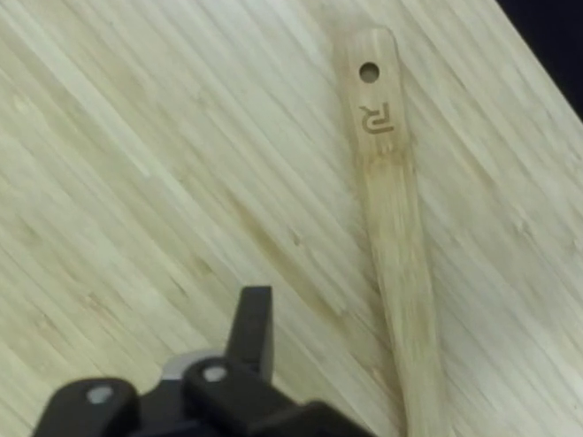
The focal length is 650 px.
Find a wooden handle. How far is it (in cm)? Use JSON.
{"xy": [370, 80], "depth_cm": 25.3}
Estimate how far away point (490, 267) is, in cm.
27.9
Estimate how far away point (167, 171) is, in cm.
27.0
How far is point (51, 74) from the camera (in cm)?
26.1
